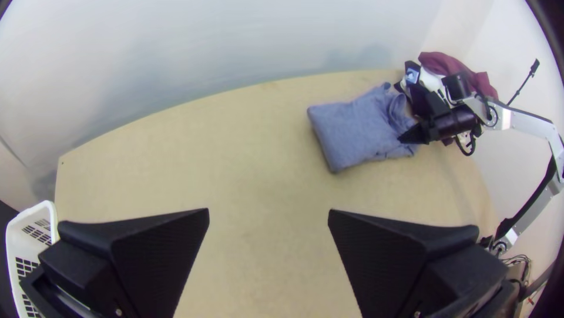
The depth at the t-shirt @ x=358, y=126 is 368mm.
From the viewpoint of this photo, pixel x=260, y=100 is 439mm away.
Going straight from pixel x=300, y=307 to the t-shirt @ x=358, y=126 covers 339mm.
The distance between the camera and pixel x=284, y=135 comes out to 397mm.
